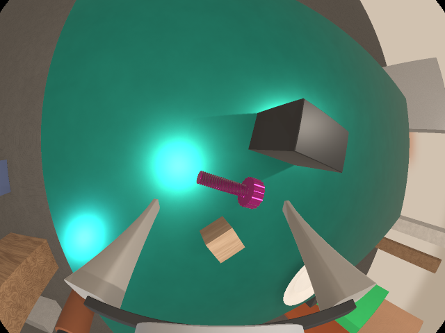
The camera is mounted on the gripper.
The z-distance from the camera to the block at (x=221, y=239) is 18.3 cm.
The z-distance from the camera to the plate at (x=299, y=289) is 30.4 cm.
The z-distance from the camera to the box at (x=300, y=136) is 13.7 cm.
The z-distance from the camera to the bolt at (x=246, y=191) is 19.8 cm.
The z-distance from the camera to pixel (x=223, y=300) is 24.2 cm.
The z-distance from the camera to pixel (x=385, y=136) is 39.0 cm.
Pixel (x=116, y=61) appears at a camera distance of 15.3 cm.
